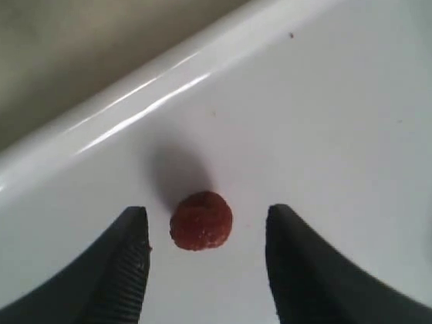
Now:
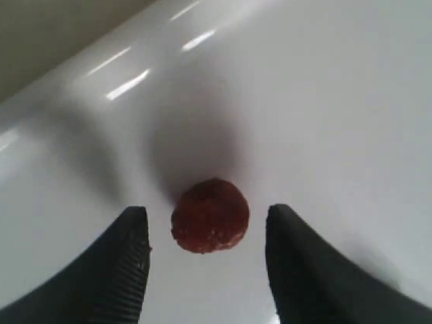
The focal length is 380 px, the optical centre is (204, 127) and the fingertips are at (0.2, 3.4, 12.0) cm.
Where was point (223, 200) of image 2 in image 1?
[211, 207]
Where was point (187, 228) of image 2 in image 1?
[183, 230]
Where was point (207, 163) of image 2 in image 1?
[199, 178]
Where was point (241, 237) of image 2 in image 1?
[225, 237]
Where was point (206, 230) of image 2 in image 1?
[198, 231]
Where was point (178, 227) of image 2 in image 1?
[175, 229]
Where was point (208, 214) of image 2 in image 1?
[199, 218]
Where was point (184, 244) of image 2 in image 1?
[180, 243]
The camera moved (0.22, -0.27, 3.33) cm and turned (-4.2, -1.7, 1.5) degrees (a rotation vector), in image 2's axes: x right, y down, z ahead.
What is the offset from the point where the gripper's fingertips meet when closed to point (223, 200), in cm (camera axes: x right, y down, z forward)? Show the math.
Match in image 1: (211, 207)
Lens distortion: small
Without the rotation = (211, 207) rotated by (4.2, 1.7, -1.5) degrees = (224, 178)
Shift in y = 178 − 200 = -22 px
Pixels from centre = 178 − 127 = 51 px
Depth = (focal length × move down − pixels from centre × move ahead) / shift = (380 × (-0.27) − 51 × 3.33) / (-22) = (-102.6 − 169.83) / (-22) = -272.43 / (-22) = 12.4 cm
Right of the camera = (x − centre x) × depth / focal length = (223 − 204) × 12.4 / 380 = 0.6 cm
Down from the camera = (y − centre y) × depth / focal length = (200 − 127) × 12.4 / 380 = 2.4 cm
Offset = (right, down, depth) − fingertips = (0.6, 2.4, 12.4) − (0.2, 3.4, 12.0) = (0.4, -1.0, 0.4) cm
Between the fingers? maybe
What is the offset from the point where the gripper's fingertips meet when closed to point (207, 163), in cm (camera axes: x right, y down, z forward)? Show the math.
Match in image 1: (199, 178)
Lens distortion: small
Without the rotation = (199, 178) rotated by (4.2, 1.7, -1.5) degrees = (211, 150)
Shift in y = 150 − 163 = -13 px
Pixels from centre = 150 − 127 = 23 px
Depth = (focal length × move down − pixels from centre × move ahead) / shift = (380 × (-0.27) − 23 × 3.33) / (-13) = (-102.6 − 76.59) / (-13) = -179.19 / (-13) = 13.8 cm
Right of the camera = (x − centre x) × depth / focal length = (207 − 204) × 13.8 / 380 = 0.1 cm
Down from the camera = (y − centre y) × depth / focal length = (163 − 127) × 13.8 / 380 = 1.3 cm
Offset = (right, down, depth) − fingertips = (0.1, 1.3, 13.8) − (0.2, 3.4, 12.0) = (-0.1, -2.1, 1.8) cm
Between the fingers? no
